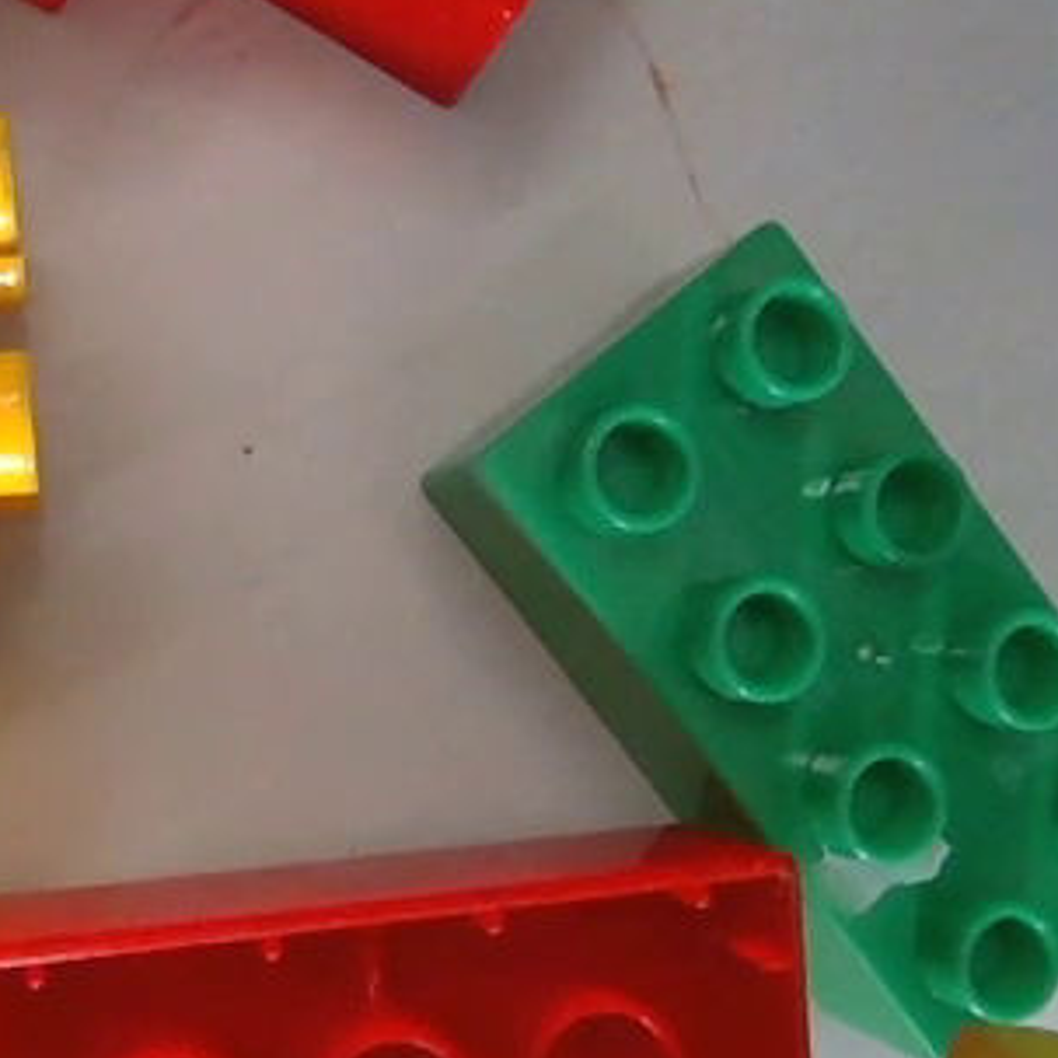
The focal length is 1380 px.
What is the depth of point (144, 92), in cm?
11.6
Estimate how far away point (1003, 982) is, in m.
0.11
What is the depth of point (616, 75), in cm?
12.5
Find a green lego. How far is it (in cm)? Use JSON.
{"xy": [731, 525], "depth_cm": 10.5}
